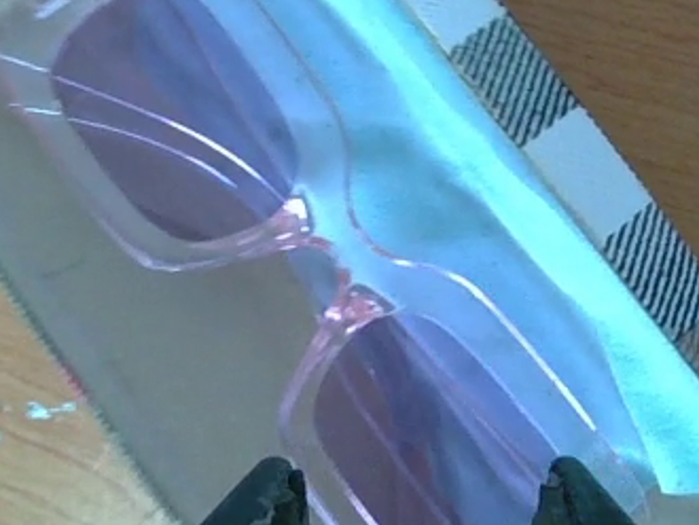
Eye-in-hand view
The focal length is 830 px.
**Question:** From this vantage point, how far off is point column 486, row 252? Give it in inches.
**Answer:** about 5.7 inches

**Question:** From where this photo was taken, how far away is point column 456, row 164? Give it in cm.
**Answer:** about 14.5 centimeters

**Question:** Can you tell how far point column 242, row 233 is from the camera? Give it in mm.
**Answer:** about 152 millimeters

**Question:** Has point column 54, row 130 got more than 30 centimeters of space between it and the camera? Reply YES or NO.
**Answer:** NO

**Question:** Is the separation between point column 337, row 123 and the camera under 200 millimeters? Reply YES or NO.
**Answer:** YES

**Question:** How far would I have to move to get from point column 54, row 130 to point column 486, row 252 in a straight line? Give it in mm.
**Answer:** about 80 millimeters

